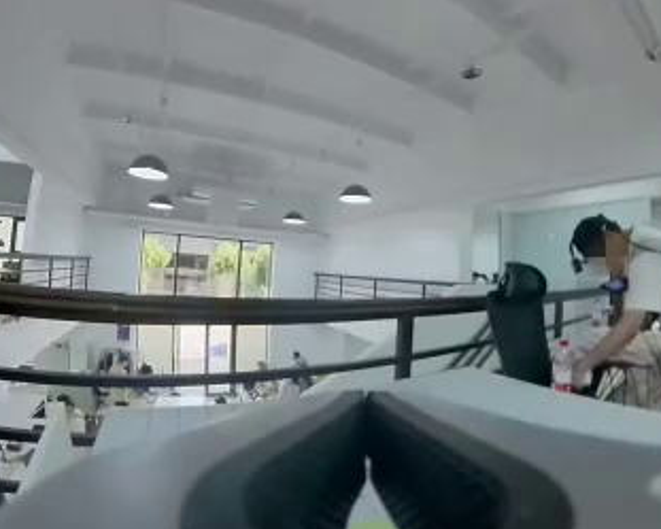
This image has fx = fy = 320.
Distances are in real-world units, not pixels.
distance from the spot at pixel (x=79, y=160) to the spot at pixel (x=213, y=43) is roughly three hundred seventy-nine centimetres
Between the spot at pixel (x=472, y=43) and the spot at pixel (x=179, y=75), the distance is three hundred seventy-one centimetres.
In the real scene, the spot at pixel (x=585, y=35) and the spot at pixel (x=492, y=3) are separated by one hundred fourteen centimetres, point to point.
